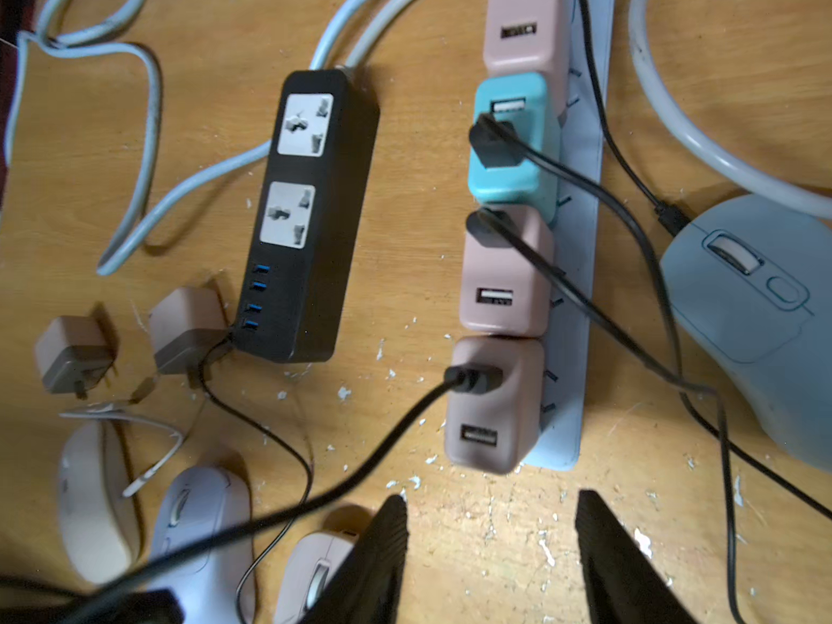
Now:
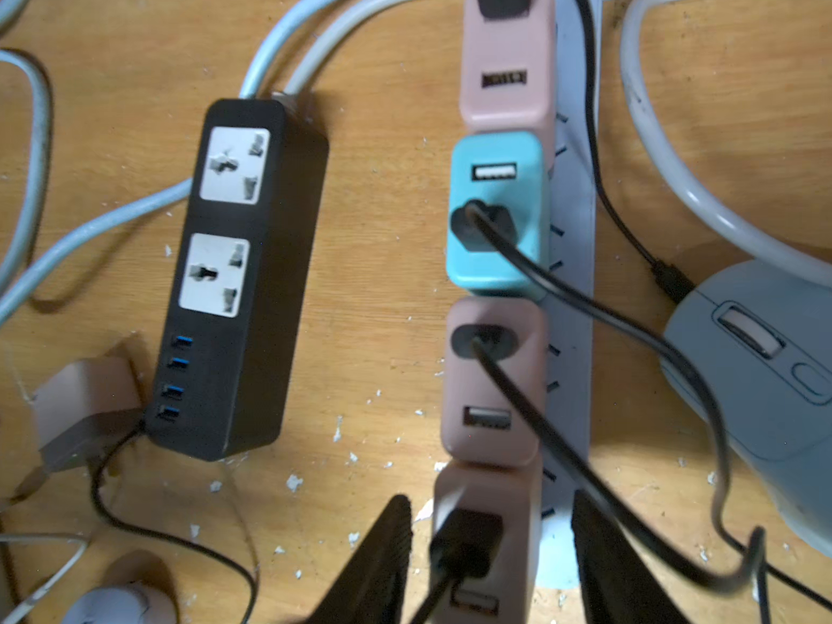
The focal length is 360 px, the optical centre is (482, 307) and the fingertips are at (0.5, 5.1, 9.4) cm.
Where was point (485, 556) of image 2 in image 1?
[486, 382]
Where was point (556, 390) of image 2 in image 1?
[559, 306]
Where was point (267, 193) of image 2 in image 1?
[330, 146]
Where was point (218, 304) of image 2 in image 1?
[290, 238]
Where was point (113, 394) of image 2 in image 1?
[206, 316]
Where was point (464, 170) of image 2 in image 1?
[484, 106]
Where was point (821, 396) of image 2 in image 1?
[790, 303]
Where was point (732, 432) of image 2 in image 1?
[714, 341]
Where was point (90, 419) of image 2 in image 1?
[191, 333]
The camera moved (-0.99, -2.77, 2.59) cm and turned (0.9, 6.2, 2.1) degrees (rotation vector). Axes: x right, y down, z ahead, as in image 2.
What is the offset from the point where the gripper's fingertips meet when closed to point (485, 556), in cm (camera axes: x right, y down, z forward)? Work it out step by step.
Match in image 1: (486, 382)
Lens distortion: small
Corrected for the turn = (486, 382) rotated by (-0.9, -6.2, -2.1) degrees = (450, 389)
Shift in y = 389 - 556 = -167 px
Pixels from centre = 389 - 307 = 82 px
Depth = (focal length * move down - pixels from centre * move ahead) / shift = (360 * (-2.77) - 82 * 2.59) / (-167) = (-997.2 - 212.38) / (-167) = -1209.58 / (-167) = 7.2 cm
Right of the camera ~ 0.1 cm
Down from the camera ~ 4.7 cm
From the fingertips = (right, down, depth) - fingertips = (0.1, 4.7, 7.2) - (0.5, 5.1, 9.4) = (-0.4, -0.4, -2.2) cm
Would the fingertips close on that exact spot? maybe
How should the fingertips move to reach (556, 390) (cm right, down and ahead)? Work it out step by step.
Match in image 1: (559, 306)
Lens distortion: small
Corrected for the turn = (559, 306) rotated by (-0.9, -6.2, -2.1) degrees = (519, 310)
Shift in y = 310 - 390 = -80 px
Pixels from centre = 310 - 307 = 3 px
Depth = (focal length * move down - pixels from centre * move ahead) / shift = (360 * (-2.77) - 3 * 2.59) / (-80) = (-997.2 - 7.77) / (-80) = -1004.97 / (-80) = 12.6 cm
Right of the camera ~ 2.6 cm
Down from the camera ~ 2.7 cm
From the fingertips = (right, down, depth) - fingertips = (2.6, 2.7, 12.6) - (0.5, 5.1, 9.4) = (2.1, -2.4, 3.2) cm
Would the fingertips close on that exact spot? no
